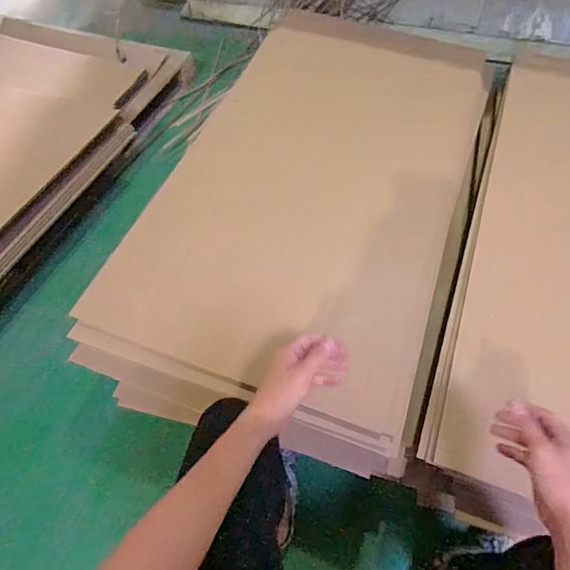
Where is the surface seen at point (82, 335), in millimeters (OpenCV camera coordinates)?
(-423, 105, 906)

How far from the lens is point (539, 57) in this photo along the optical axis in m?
1.589

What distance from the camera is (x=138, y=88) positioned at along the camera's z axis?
149.5 centimetres

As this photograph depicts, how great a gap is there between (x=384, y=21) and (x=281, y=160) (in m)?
1.009

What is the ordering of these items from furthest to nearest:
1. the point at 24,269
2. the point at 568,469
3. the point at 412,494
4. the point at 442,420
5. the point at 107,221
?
the point at 107,221 > the point at 24,269 > the point at 412,494 > the point at 442,420 > the point at 568,469

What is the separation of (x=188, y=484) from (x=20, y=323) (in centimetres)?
106.8

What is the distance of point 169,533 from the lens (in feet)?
1.362

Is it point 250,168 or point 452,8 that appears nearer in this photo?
point 250,168

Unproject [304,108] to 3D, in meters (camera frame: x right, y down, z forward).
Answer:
(0.059, -0.507, 1.198)

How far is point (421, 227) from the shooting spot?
3.139 feet

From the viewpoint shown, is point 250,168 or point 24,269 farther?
point 24,269

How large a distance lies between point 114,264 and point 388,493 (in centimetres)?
78.1

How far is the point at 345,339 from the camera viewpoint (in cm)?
83.7

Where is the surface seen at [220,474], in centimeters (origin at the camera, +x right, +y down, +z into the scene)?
(-6.7, 19.9, 45.4)

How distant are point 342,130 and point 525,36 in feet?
3.250

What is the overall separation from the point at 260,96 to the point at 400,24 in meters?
0.877

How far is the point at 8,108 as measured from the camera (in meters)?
1.643

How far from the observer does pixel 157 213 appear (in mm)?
987

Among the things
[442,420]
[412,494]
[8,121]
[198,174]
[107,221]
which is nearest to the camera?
[442,420]

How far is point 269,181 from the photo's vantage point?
42.75 inches

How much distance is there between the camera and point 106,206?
1409 mm

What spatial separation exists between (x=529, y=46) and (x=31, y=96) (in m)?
1.943

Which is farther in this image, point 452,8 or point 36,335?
point 452,8
